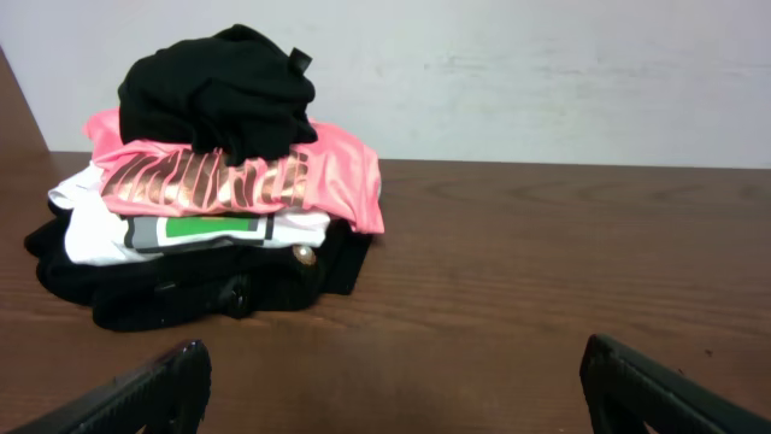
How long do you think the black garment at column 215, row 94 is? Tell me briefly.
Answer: Somewhere around 0.159 m.
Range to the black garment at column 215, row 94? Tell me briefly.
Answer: About 0.293 m from the camera.
